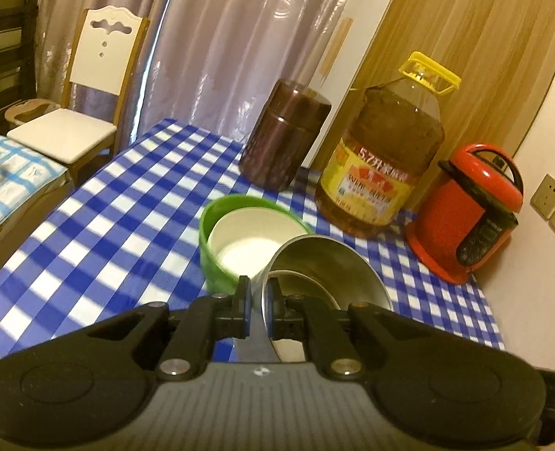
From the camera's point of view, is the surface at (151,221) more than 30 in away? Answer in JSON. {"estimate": false}
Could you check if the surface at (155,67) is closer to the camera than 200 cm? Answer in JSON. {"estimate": true}
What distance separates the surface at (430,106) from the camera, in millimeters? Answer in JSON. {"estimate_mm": 402}
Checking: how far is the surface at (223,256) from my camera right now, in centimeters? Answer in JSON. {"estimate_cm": 30.9}
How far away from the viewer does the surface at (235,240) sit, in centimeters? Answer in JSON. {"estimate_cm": 33.2}
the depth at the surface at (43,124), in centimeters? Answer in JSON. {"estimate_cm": 88.1}
